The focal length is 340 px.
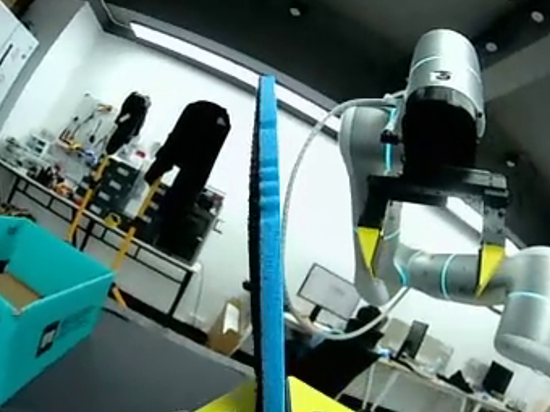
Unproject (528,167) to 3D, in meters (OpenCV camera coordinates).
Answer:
(2.781, -0.527, 3.016)

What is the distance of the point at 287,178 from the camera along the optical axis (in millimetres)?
3348

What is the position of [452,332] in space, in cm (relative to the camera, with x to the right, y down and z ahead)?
(213.6, 145.4, 349.6)

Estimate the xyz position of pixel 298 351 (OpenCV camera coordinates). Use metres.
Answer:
(0.185, 1.136, 2.504)

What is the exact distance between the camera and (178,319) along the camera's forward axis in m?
3.103

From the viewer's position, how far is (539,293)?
14.93 inches

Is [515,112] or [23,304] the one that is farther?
[515,112]

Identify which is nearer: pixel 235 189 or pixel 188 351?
pixel 188 351

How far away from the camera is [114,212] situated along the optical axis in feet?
8.926

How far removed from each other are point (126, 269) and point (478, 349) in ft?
14.053

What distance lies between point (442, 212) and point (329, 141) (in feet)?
5.049

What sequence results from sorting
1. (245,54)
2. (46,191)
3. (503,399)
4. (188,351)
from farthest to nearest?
(503,399) > (245,54) > (46,191) > (188,351)

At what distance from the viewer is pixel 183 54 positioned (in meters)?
3.113

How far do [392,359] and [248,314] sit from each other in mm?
1448

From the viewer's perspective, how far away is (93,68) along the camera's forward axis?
3.225 meters

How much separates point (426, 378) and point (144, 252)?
3.080 meters

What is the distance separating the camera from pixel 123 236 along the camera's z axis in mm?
2554

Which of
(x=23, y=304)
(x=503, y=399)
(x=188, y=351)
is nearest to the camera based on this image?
(x=23, y=304)

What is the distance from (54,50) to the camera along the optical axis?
2648 millimetres

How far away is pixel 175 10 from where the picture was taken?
9.759 ft

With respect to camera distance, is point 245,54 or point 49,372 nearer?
point 49,372

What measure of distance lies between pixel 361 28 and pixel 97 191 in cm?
276.0

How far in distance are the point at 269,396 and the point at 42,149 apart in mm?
3760
